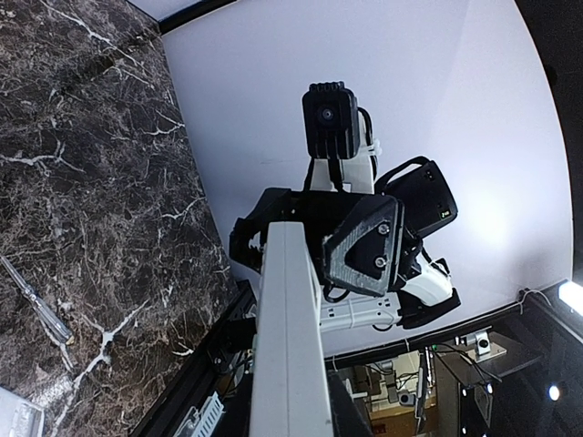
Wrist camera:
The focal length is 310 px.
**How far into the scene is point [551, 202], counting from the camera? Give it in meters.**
about 0.620 m

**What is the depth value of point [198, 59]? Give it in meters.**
about 0.725 m

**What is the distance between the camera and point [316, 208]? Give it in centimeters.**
about 22.5 cm

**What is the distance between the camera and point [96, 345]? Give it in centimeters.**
about 28.6 cm

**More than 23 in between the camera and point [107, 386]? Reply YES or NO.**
NO

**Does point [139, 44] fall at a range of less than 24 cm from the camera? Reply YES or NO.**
NO

